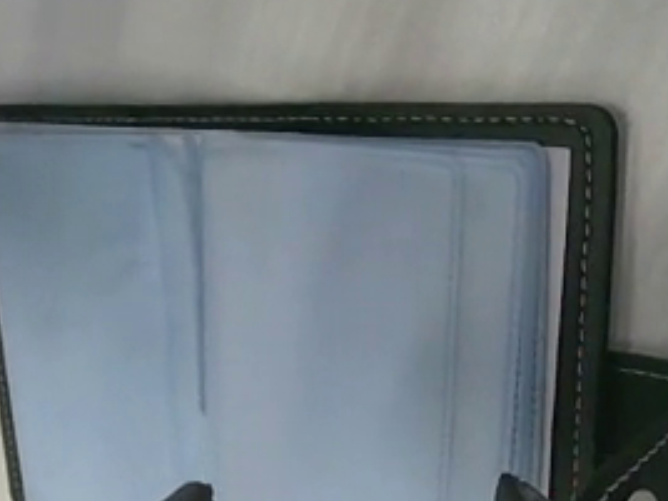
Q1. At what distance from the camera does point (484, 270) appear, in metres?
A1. 0.17 metres

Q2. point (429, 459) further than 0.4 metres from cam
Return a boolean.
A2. false

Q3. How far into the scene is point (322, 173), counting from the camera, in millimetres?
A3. 187 millimetres

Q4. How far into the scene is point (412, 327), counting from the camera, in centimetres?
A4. 18 centimetres

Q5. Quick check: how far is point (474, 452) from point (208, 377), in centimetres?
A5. 6 centimetres

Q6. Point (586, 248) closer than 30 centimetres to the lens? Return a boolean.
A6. true

